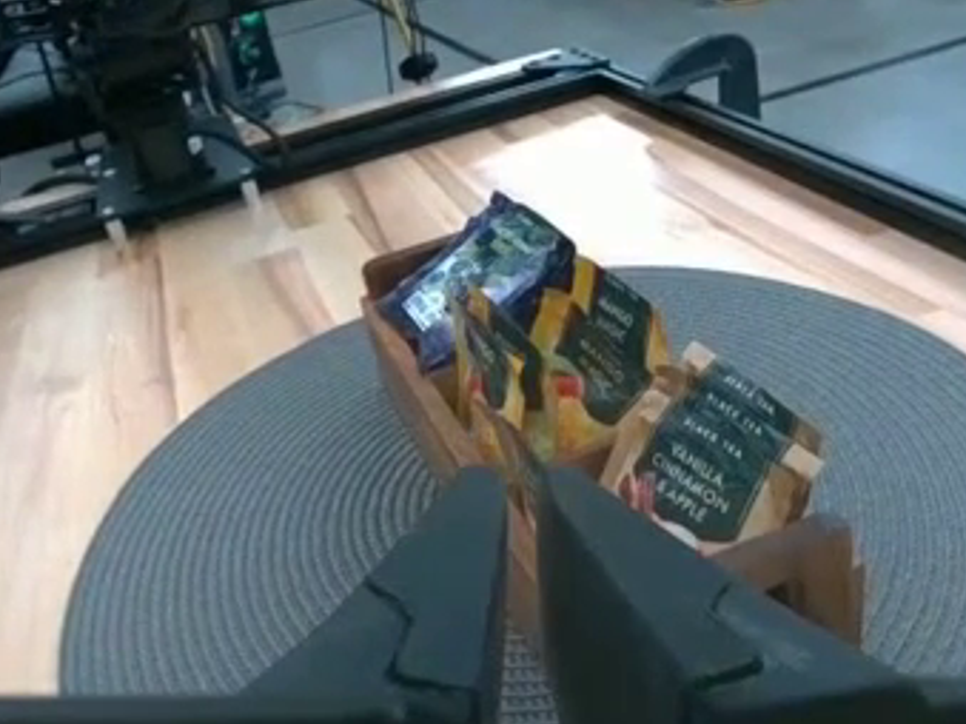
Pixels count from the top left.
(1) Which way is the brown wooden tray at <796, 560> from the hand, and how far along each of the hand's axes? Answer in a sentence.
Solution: From the current fingertip position, the brown wooden tray at <796, 560> is reached by moving 0.082 m to the right, 0.078 m down and 0.106 m forward.
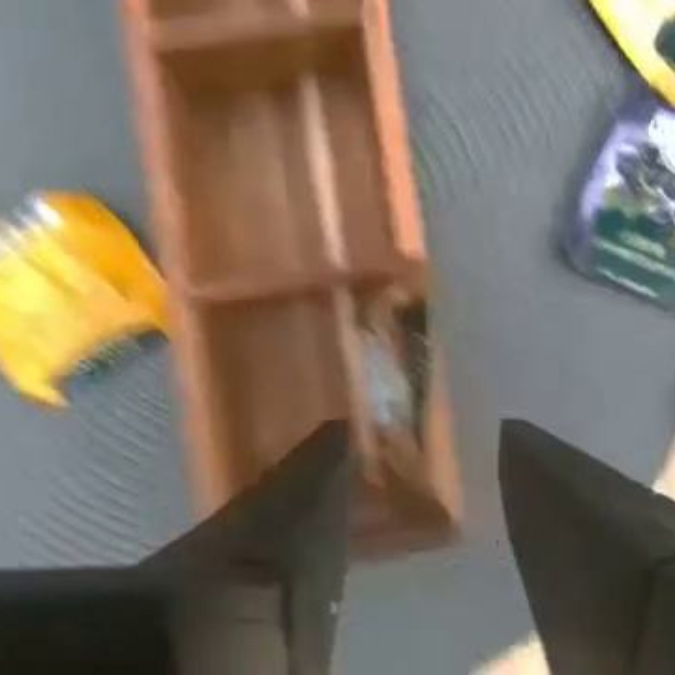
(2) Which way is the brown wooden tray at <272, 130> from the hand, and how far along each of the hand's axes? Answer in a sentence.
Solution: From the current fingertip position, the brown wooden tray at <272, 130> is reached by moving 0.047 m to the left, 0.050 m up and 0.137 m forward.
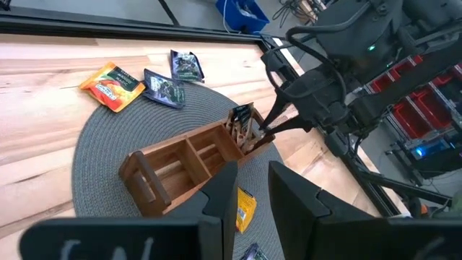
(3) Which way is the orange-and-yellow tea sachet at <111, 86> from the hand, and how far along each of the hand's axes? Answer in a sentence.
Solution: From the current fingertip position, the orange-and-yellow tea sachet at <111, 86> is reached by moving 0.191 m to the left, 0.002 m up and 0.251 m forward.
